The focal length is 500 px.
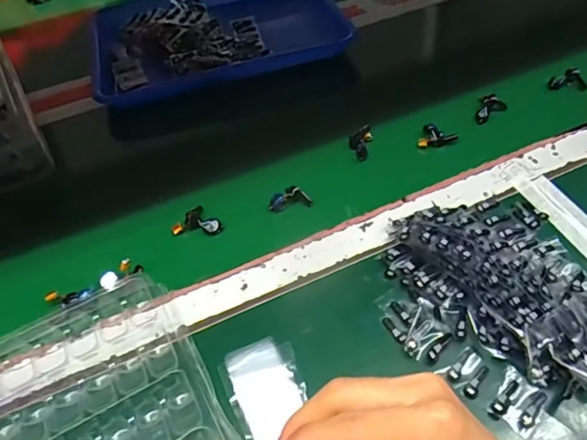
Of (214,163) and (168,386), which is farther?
(214,163)

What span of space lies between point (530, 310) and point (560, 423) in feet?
0.266

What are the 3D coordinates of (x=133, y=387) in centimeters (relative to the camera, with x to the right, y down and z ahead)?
(-11.6, 12.3, 37.5)

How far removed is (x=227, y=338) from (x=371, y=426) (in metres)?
0.199

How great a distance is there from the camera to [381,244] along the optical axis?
1.487 ft

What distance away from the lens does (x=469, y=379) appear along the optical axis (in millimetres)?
368

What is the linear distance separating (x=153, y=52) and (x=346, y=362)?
1.616 feet

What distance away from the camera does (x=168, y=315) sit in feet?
1.429

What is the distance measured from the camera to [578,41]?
0.782 metres

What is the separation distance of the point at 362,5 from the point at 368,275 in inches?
18.07

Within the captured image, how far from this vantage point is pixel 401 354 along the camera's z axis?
379 mm

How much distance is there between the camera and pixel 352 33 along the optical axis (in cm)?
62.8

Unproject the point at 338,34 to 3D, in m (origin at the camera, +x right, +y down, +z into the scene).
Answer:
(0.059, -0.240, 0.642)

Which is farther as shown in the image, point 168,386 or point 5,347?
point 5,347

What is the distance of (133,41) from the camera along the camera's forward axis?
0.678 meters

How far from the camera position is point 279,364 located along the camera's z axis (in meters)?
0.391

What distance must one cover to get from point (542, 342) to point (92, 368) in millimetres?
338

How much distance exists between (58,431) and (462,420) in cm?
27.9

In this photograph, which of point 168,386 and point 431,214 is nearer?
point 168,386

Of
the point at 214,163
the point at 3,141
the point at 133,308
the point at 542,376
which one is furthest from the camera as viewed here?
the point at 214,163

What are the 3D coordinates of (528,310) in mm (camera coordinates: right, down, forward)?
(179, 69, 370)

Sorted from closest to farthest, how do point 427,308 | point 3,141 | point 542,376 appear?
1. point 542,376
2. point 427,308
3. point 3,141

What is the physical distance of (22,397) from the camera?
1.294 feet
